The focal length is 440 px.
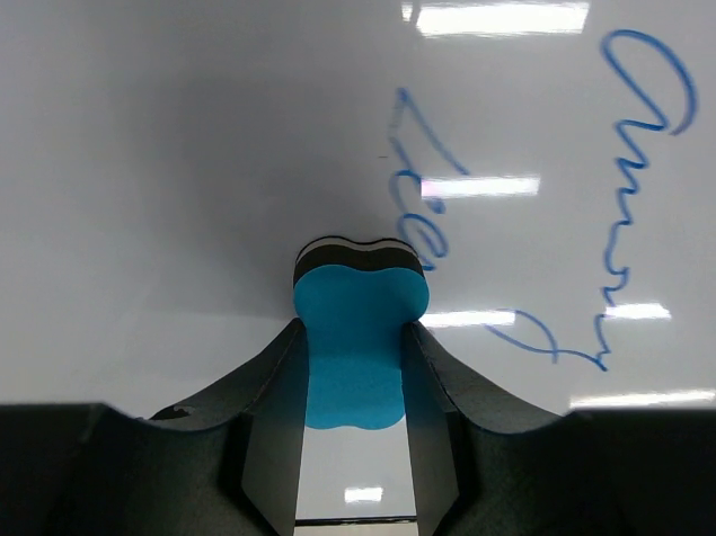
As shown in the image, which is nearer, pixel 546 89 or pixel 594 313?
pixel 546 89

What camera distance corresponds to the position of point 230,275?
0.15 meters

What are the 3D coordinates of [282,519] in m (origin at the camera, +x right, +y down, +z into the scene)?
(-0.016, 0.053, 0.091)

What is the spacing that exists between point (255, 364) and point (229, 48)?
80mm

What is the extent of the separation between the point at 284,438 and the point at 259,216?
7.2 centimetres

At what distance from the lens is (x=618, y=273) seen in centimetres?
15.1

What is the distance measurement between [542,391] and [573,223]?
79 millimetres

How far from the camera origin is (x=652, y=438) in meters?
0.03

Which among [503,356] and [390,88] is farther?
[503,356]

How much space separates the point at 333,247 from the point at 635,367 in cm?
13.6

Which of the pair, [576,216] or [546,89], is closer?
[546,89]

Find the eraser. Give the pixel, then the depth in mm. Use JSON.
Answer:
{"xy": [361, 293], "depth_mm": 129}

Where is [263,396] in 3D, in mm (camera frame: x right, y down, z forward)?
(-18, 24, 81)

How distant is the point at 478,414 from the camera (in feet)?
0.23

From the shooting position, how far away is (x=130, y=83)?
0.12m

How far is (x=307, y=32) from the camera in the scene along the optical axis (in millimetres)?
113

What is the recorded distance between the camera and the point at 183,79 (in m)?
0.12

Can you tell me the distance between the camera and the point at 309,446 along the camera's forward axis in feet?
0.66
